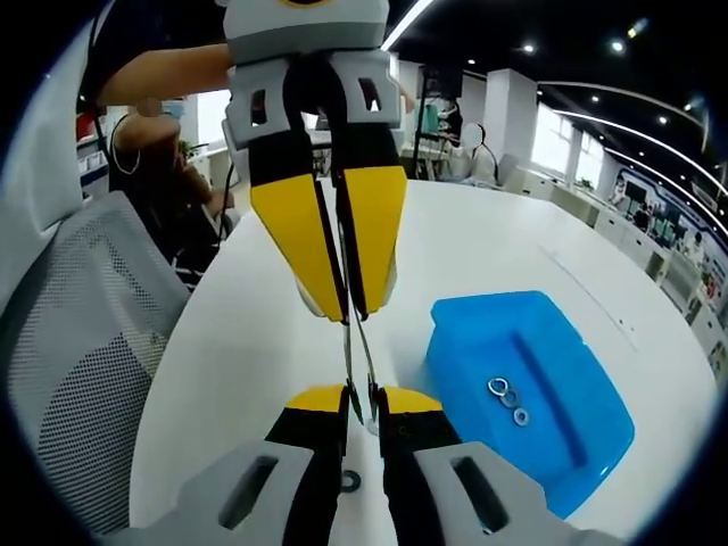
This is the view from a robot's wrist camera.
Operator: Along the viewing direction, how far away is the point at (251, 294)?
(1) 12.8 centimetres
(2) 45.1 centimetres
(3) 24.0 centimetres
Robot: 3
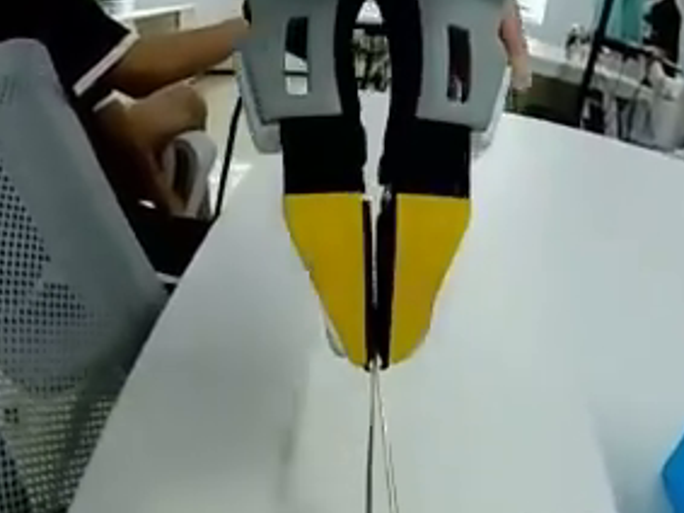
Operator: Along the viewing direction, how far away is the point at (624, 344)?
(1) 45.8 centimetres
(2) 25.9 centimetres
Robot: 2
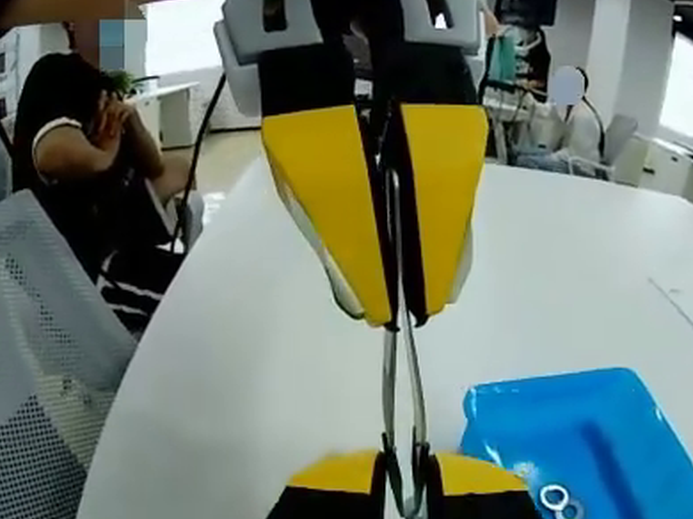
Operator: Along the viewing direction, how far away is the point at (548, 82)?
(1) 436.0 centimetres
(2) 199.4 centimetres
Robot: 2
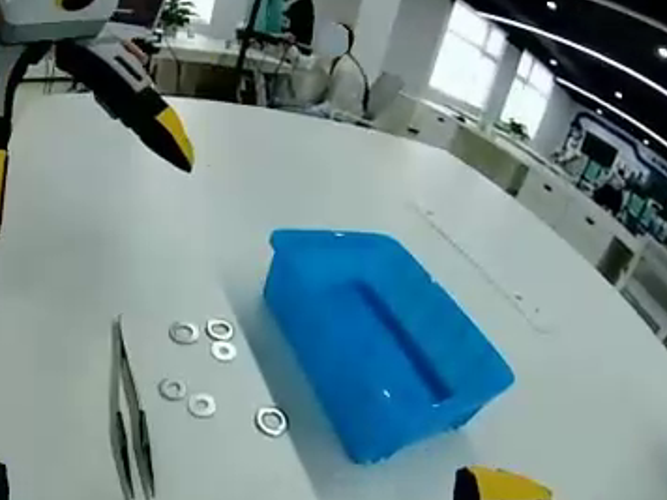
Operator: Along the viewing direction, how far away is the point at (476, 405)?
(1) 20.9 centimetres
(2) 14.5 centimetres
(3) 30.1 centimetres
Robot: 1
